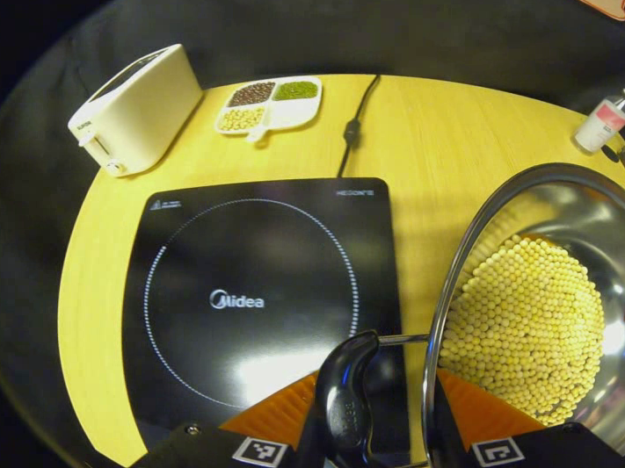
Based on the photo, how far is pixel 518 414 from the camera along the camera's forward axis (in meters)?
0.06

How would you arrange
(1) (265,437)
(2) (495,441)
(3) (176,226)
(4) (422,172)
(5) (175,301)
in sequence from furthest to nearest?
(4) (422,172)
(3) (176,226)
(5) (175,301)
(1) (265,437)
(2) (495,441)

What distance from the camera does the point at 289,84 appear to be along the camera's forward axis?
404mm

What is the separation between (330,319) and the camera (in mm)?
203

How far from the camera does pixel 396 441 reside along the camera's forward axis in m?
0.15

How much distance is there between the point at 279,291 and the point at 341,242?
67mm

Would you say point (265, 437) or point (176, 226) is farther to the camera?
point (176, 226)

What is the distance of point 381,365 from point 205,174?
1.060ft

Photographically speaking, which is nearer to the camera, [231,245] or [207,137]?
[231,245]

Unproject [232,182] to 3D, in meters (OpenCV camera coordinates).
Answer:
(-0.101, -0.073, 0.335)

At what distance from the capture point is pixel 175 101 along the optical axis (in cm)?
35.8

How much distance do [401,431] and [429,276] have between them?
16.7cm

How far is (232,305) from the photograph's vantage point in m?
0.22

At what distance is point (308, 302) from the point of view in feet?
0.69

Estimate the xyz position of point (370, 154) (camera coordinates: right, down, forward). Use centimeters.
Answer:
(6.7, -11.2, 33.1)

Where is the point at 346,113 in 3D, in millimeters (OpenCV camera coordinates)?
(40, -197, 370)

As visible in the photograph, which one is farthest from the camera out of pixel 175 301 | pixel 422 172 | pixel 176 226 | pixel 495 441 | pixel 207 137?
pixel 207 137

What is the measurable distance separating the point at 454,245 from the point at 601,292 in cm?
16.3

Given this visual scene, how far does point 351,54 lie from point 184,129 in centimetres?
30.1

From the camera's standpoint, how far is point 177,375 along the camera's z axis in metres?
0.20

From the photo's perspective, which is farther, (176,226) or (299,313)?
(176,226)

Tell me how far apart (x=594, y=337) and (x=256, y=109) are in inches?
19.96

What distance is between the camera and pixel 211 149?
367mm
